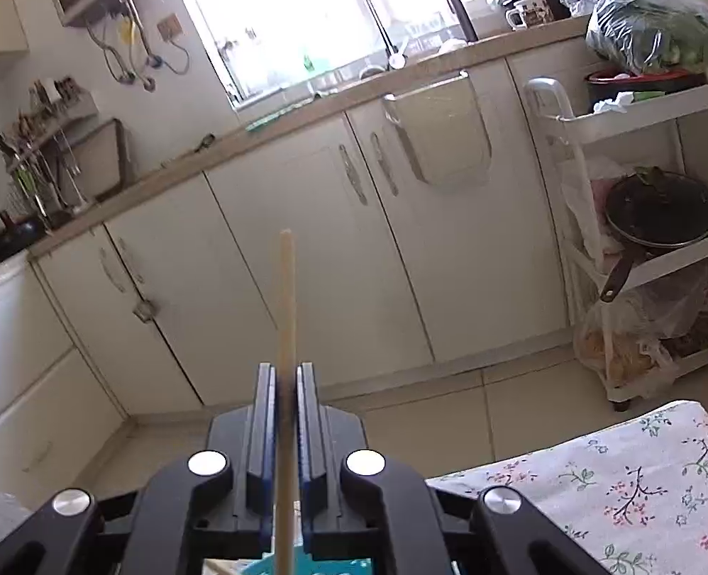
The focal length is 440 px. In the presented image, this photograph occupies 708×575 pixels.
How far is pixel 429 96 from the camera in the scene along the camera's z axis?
730 millimetres

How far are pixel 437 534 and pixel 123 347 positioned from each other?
1.416m

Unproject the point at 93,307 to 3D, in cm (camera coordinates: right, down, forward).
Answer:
(-81.8, 7.0, 120.6)

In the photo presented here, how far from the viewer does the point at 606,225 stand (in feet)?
2.610

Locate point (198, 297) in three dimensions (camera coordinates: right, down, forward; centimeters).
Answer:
(-41.9, 2.9, 113.6)

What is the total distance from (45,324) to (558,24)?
5.472ft

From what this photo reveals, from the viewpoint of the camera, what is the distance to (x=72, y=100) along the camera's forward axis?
1368mm

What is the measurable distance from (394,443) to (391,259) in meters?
0.443

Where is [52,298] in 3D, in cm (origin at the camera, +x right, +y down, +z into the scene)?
(-99.9, 4.4, 120.7)

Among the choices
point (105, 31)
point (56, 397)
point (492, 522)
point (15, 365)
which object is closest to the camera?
point (492, 522)

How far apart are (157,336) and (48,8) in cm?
152.7

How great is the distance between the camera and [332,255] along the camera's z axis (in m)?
1.039

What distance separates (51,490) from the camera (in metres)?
1.000

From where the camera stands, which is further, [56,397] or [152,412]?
[152,412]

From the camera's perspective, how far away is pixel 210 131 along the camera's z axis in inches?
57.82

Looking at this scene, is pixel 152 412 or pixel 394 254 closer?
pixel 394 254

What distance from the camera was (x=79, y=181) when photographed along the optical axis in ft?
4.738

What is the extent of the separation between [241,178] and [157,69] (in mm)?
821

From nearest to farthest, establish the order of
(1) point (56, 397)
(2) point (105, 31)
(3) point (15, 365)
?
(3) point (15, 365) < (1) point (56, 397) < (2) point (105, 31)

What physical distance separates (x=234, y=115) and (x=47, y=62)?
94.0cm

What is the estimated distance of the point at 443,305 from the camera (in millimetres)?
1061

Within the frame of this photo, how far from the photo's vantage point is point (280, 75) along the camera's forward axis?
1405mm

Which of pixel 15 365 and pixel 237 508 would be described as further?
pixel 15 365
